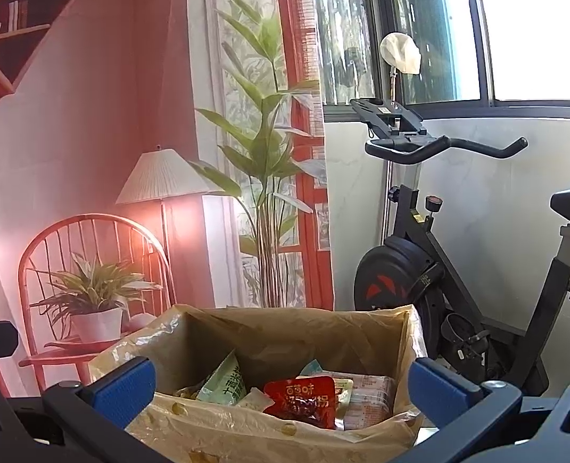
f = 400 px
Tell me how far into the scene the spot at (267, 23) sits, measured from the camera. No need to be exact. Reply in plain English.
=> Along the camera's viewing axis, the spot at (267, 23) is 101 centimeters out.
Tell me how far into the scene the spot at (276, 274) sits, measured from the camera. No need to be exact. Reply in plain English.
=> Along the camera's viewing axis, the spot at (276, 274) is 115 centimeters out.
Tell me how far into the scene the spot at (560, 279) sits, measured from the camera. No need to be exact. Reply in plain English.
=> Along the camera's viewing axis, the spot at (560, 279) is 77 centimeters out.
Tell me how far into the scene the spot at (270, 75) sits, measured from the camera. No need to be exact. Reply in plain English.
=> Along the camera's viewing axis, the spot at (270, 75) is 104 centimeters out.
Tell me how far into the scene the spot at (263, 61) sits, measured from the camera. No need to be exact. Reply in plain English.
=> Along the camera's viewing axis, the spot at (263, 61) is 103 centimeters out.
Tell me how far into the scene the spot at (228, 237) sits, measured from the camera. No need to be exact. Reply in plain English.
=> Along the camera's viewing axis, the spot at (228, 237) is 107 centimeters out.
